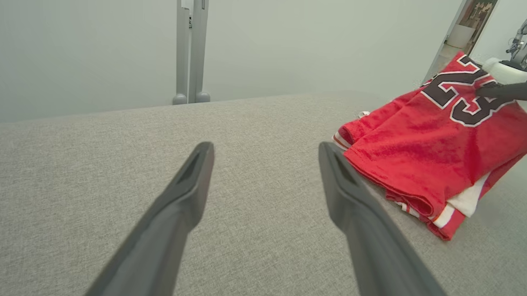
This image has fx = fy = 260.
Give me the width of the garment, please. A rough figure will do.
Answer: ~192 millimetres
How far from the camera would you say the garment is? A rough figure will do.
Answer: ~319 millimetres
